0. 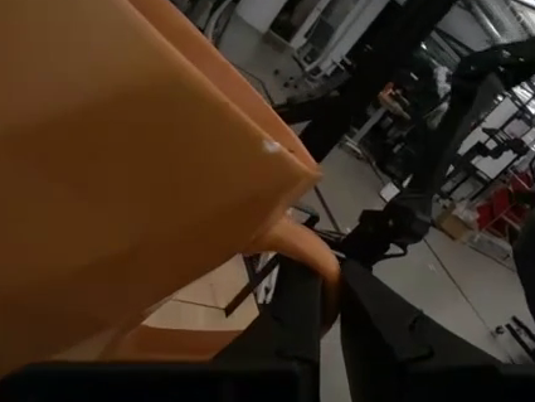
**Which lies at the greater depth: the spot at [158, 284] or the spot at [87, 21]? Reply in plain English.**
The farther one is the spot at [158, 284].

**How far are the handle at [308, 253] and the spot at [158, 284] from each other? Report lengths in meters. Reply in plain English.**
About 0.035 meters apart.

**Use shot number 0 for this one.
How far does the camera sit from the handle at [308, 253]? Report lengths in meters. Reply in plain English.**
Estimated at 0.098 meters.

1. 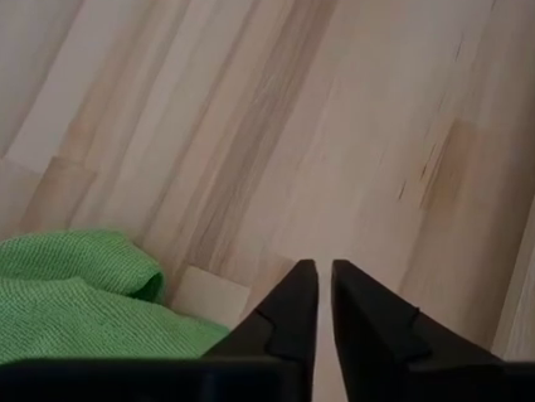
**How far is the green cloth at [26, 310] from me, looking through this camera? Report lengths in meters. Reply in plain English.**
I'd say 0.189 meters.

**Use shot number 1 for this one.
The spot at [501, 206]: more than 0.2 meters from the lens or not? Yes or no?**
yes

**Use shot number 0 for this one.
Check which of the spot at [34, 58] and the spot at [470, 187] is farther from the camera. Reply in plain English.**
The spot at [470, 187] sits farther back.

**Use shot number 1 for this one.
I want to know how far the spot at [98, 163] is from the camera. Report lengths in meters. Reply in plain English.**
About 0.249 meters from the camera.

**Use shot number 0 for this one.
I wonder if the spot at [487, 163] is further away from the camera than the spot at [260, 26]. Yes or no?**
no

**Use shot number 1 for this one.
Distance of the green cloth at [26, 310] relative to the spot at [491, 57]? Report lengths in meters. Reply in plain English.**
~0.341 meters

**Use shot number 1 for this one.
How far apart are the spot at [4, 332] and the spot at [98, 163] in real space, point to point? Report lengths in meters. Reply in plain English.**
0.103 meters

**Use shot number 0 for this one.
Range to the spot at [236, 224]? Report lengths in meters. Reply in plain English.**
The camera is 0.090 meters from the spot at [236, 224].

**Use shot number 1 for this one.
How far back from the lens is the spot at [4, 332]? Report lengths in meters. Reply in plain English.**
The depth is 0.189 meters.

